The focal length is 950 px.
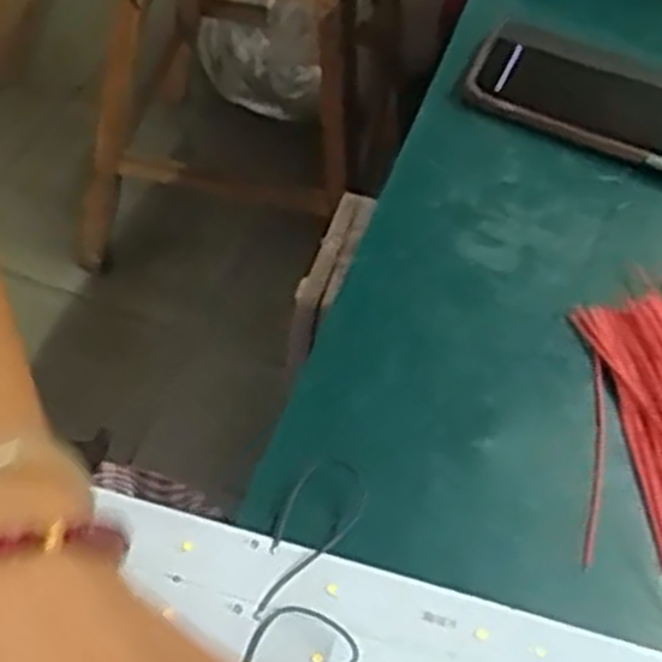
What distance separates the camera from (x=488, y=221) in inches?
17.24

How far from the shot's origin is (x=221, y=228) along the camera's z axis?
131.7 centimetres

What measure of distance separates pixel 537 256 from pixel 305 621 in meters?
0.20

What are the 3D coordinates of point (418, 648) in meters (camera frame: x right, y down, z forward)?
(0.025, 0.099, 0.303)

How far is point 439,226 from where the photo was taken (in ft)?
1.42

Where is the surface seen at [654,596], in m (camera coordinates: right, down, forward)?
(0.103, 0.088, 0.335)

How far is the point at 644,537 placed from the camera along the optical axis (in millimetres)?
349

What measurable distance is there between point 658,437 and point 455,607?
110 millimetres

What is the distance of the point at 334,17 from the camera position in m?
1.01

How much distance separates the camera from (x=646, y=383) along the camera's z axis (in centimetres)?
38.6

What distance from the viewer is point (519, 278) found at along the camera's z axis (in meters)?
0.42

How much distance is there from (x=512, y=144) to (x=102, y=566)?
32.8 cm

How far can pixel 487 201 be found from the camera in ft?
1.47

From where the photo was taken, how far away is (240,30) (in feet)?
4.73

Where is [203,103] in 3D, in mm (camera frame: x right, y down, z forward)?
(-218, -379, 1566)
